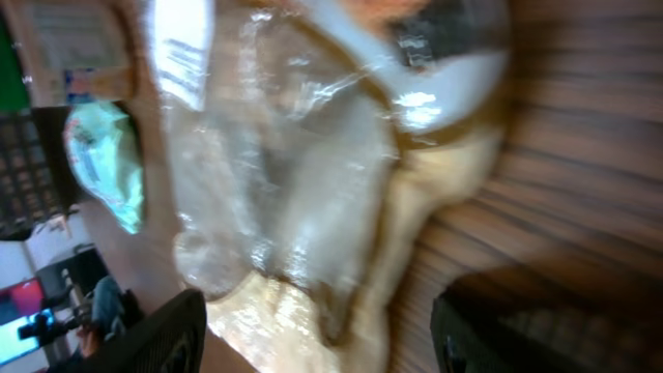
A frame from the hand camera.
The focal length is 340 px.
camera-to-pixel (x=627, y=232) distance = 2.4 in
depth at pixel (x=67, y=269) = 110.7 in
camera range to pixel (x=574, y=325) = 2.8 in
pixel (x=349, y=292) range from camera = 4.5 in
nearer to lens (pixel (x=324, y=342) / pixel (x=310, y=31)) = pixel (x=310, y=31)
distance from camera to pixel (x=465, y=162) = 3.1 in
